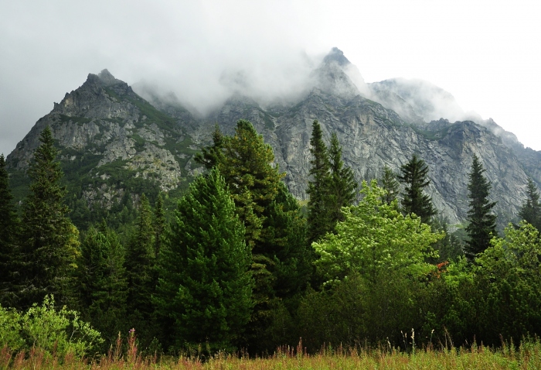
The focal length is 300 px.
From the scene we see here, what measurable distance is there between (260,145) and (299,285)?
10.7 meters

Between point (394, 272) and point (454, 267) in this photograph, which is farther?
point (454, 267)

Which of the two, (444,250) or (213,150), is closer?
(213,150)

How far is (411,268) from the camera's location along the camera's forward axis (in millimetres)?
18578

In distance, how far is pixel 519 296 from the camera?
803cm

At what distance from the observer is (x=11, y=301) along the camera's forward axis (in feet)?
74.4

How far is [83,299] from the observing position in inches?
1537

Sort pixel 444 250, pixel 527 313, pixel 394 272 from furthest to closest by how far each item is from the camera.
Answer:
pixel 444 250
pixel 394 272
pixel 527 313

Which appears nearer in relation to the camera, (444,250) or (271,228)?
(271,228)

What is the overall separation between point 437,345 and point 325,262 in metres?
10.7

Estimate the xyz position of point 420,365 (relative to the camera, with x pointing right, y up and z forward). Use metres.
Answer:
(2.92, -3.52, 5.81)

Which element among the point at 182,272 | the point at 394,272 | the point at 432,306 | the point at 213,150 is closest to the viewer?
the point at 432,306

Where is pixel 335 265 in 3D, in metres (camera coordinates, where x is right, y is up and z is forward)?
(3.86, -4.77, 17.58)

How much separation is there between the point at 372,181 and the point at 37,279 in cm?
2832

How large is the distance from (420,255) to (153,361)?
16.8 metres

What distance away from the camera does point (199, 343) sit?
51.1 ft

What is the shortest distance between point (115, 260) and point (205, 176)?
85.4 ft

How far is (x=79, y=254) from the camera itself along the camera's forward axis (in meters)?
37.9

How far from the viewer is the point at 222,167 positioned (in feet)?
73.9

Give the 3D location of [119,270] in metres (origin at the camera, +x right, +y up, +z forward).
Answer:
(-20.15, -11.39, 39.69)

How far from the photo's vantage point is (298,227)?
23.1 m

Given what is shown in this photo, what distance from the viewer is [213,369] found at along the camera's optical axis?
699 cm

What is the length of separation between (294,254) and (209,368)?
1515cm
